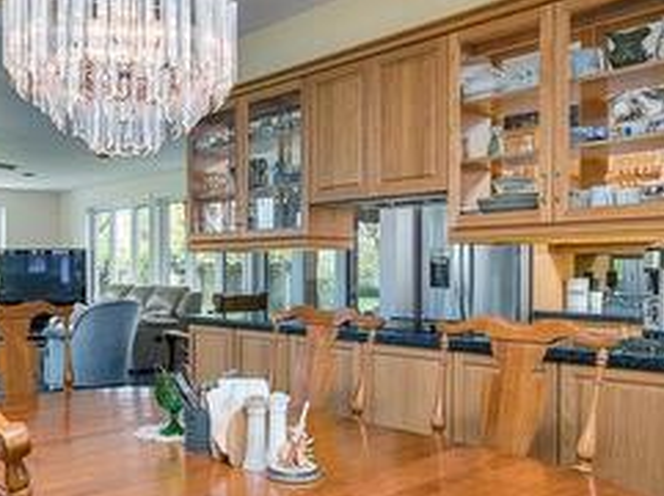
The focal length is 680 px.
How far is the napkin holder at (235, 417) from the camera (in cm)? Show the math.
Opposite edges: (262, 376), (230, 464)
True size ≈ 21.3 cm
Size in pixels = √((262 − 230)² + (464 − 376)²) = 94 px
Distance = focal length × true size ÷ size in pixels = 680 × 21.3 ÷ 94 = 154.1 cm
